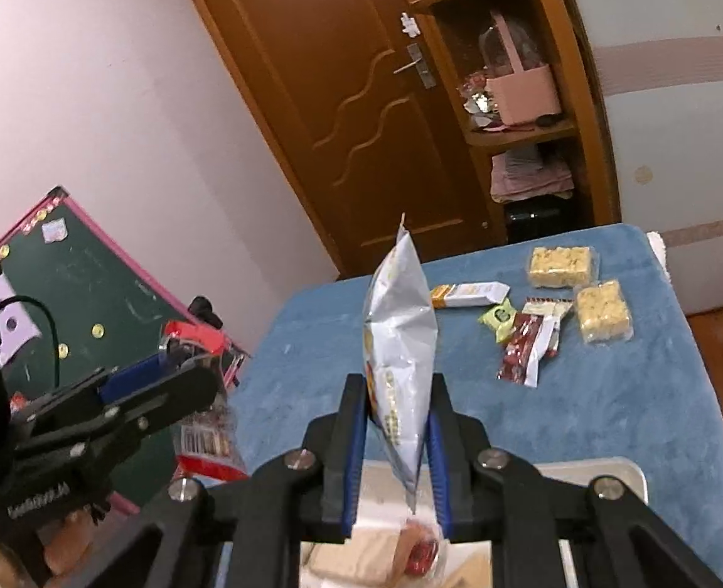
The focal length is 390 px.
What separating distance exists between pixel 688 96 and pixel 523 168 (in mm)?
638

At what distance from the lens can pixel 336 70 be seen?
1373 mm

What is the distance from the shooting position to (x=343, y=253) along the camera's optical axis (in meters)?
1.990

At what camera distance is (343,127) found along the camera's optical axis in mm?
1537

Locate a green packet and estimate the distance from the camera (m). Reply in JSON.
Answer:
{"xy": [497, 316], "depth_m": 0.455}

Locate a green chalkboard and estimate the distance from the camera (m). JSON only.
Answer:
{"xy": [78, 284], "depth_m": 0.722}

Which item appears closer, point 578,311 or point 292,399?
point 578,311

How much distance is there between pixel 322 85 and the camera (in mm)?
1431

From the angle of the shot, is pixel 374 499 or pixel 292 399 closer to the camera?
pixel 374 499

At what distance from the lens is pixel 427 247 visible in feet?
5.960

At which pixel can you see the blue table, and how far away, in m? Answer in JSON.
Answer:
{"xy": [611, 405], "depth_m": 0.306}

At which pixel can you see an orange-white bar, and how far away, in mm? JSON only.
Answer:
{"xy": [468, 293], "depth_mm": 507}

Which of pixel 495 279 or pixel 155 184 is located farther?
pixel 155 184

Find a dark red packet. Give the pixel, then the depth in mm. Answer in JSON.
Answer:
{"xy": [524, 347], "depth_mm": 393}

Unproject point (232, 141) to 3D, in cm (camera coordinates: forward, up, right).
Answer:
(146.2, 63.2, -55.2)

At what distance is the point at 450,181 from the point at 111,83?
55.11 inches

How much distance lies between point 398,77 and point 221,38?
0.836m

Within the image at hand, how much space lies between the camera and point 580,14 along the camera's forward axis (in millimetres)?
551

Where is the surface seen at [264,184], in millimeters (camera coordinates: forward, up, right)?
(1613, 479, -434)

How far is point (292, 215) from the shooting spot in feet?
5.809

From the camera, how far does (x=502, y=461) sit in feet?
0.246

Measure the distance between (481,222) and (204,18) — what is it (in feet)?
5.240

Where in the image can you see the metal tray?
(611, 470)
